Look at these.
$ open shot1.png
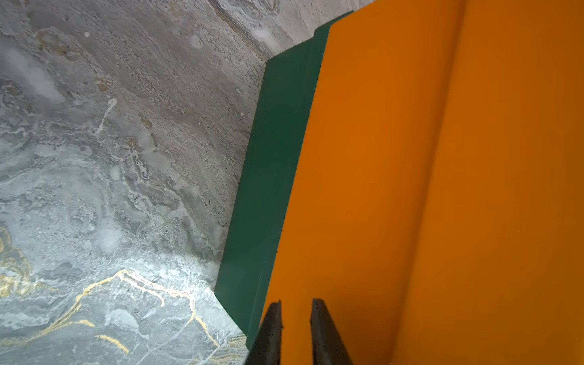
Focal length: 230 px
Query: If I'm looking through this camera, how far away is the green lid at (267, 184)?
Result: Estimated at 0.202 meters.
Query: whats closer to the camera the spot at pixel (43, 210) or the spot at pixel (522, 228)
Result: Closer: the spot at pixel (522, 228)
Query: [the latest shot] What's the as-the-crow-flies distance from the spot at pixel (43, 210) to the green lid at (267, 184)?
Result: 0.154 meters
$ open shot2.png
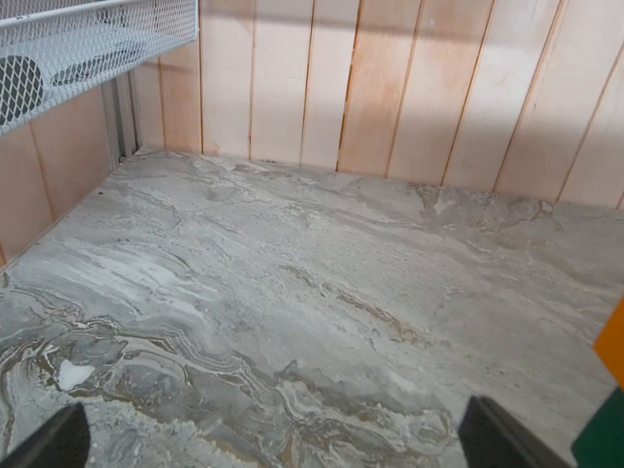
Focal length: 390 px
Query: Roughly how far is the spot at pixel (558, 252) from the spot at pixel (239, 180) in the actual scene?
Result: That's roughly 0.322 meters.
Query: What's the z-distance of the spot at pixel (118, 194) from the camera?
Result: It's about 0.389 meters away.
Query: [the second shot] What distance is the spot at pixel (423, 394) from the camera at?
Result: It's 0.252 meters away.
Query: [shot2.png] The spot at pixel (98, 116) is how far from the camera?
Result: 0.421 meters or so.
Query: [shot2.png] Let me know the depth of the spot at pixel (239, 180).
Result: I'd say 0.438 meters.
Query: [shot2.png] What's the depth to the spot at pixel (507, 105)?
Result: I'd estimate 0.458 meters.
